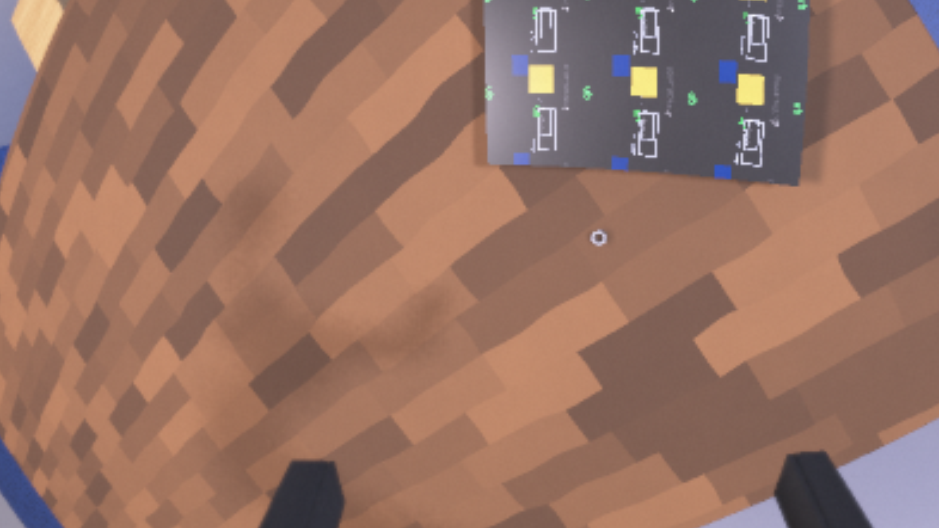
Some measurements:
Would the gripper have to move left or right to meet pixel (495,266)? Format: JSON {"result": "left"}
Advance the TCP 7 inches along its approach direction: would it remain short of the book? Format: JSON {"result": true}
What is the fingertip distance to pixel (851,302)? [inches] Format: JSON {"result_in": 13.1}
